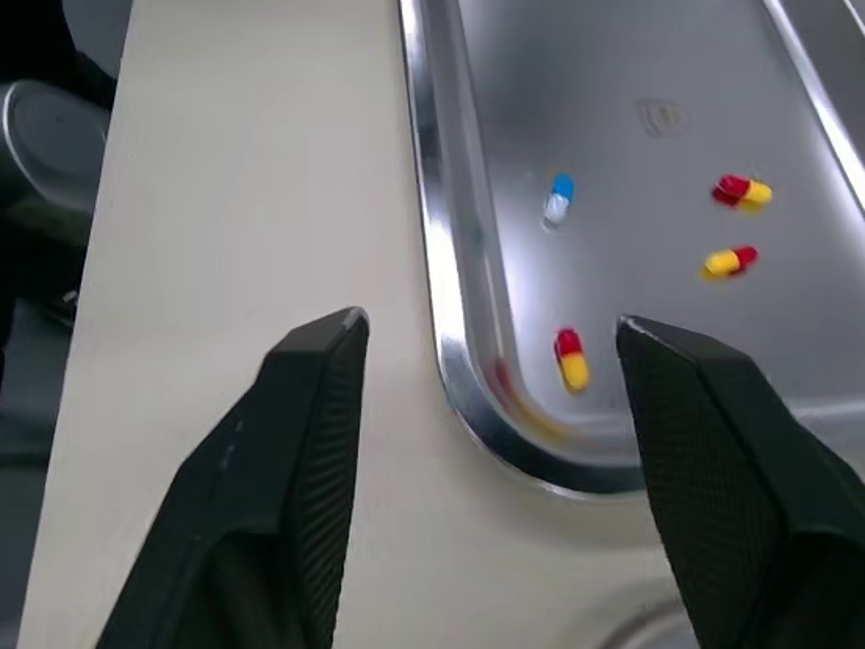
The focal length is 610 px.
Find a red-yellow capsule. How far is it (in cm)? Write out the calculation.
Pixel: (571, 358)
Opposite edges: (563, 330), (581, 392)
Apparent size = sqrt((581 - 563)^2 + (392 - 330)^2) = 65 px
Real size: about 2.3 cm
Distance from the camera = focal length * real size / apparent size = 610 * 2.3 / 65 = 21.6 cm
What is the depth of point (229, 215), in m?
0.236
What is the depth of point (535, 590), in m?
0.181
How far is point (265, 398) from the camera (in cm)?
7.1
